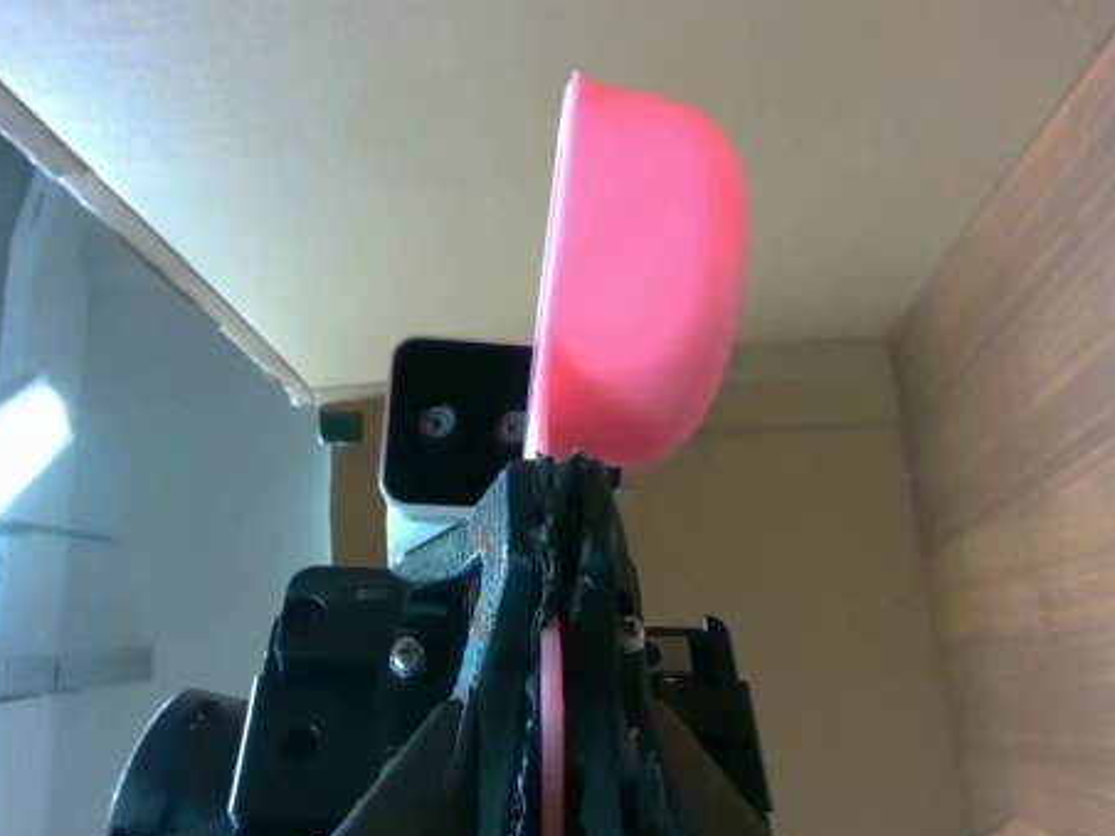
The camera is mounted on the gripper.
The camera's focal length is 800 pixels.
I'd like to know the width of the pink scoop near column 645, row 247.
3.2cm
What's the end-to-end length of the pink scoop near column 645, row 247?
6.1cm
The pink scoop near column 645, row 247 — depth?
12.4cm
